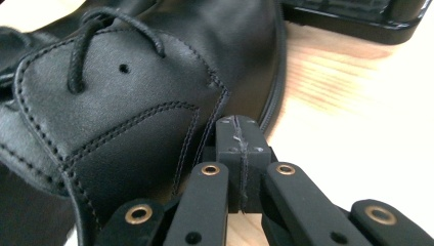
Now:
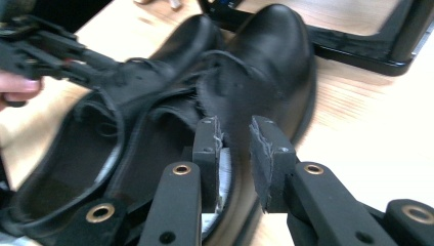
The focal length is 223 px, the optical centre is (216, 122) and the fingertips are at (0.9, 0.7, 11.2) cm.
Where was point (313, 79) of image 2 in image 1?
[281, 54]
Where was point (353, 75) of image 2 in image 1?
[337, 46]
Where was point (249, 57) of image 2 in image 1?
[179, 25]
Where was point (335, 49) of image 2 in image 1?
[313, 10]
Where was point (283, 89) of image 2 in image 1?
[226, 72]
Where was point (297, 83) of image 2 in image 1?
[253, 62]
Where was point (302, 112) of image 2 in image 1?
[263, 102]
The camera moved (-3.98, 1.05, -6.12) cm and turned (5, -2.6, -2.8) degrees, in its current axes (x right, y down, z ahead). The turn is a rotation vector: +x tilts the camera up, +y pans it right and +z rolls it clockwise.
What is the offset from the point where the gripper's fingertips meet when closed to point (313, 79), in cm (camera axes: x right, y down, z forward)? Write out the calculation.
Same point in image 1: (281, 54)
Lens distortion: small
Corrected for the turn = (281, 54) rotated by (-5, 2.6, 2.8) degrees = (293, 77)
Parallax in x = 293 - 313 = -20 px
Pixels from centre = 293 - 216 = 77 px
Depth = (focal length * move right - pixels from centre * move ahead) / parallax = (223 * (-3.98) - 77 * (-6.12)) / (-20) = (-887.54 - (-471.24)) / (-20) = -416.3 / (-20) = 20.8 cm
Right of the camera = (x - centre x) * depth / focal length = (313 - 216) * 20.8 / 223 = 9.0 cm
Down from the camera = (y - centre y) * depth / focal length = (79 - 122) * 20.8 / 223 = -4.0 cm
From the fingertips = (right, down, depth) - fingertips = (9.0, -4.0, 20.8) - (0.9, 0.7, 11.2) = (8.1, -4.7, 9.6) cm
Would closing now pinch that exact spot? no
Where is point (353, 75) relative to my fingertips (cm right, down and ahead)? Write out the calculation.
Same point in image 1: (337, 46)
Lens distortion: small
Corrected for the turn = (337, 46) rotated by (-5, 2.6, 2.8) degrees = (350, 72)
Parallax in x = 350 - 353 = -3 px, too small to triangulate
Depth ~ 21.7 cm
Right of the camera ~ 13.5 cm
Down from the camera ~ -4.6 cm
From the fingertips = (right, down, depth) - fingertips = (13.5, -4.6, 21.7) - (0.9, 0.7, 11.2) = (12.6, -5.3, 10.5) cm
Would closing now pinch that exact spot? no
